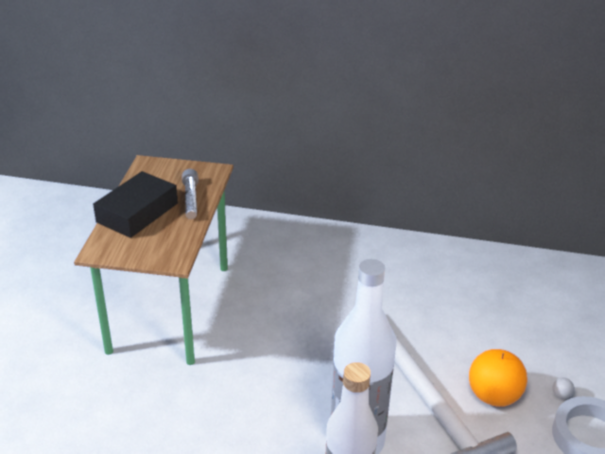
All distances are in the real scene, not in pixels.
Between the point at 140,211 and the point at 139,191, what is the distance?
0.047 m

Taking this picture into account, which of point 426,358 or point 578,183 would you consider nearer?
point 426,358

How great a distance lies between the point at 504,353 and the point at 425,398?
12.7cm

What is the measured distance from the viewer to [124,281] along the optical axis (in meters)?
1.392

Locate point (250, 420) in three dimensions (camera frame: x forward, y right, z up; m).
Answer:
(1.159, -0.072, -0.269)

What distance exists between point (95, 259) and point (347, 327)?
1.198ft

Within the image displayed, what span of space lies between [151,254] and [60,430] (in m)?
0.270

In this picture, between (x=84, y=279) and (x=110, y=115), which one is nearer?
(x=84, y=279)

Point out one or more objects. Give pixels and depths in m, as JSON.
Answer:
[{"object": "ball", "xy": [563, 388], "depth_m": 1.183}, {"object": "bottle", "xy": [353, 415], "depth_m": 0.941}]

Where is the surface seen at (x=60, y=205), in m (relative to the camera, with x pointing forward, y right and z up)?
(1.563, -0.454, 0.040)

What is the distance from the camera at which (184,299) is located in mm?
1163

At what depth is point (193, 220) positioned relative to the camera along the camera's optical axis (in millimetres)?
1203

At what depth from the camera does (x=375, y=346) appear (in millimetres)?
993

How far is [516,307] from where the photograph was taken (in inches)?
53.44

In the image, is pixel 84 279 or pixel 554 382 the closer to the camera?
pixel 554 382

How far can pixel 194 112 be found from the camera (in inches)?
57.72

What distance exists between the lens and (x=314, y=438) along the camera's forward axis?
1.136 metres

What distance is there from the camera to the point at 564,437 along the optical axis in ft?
3.659
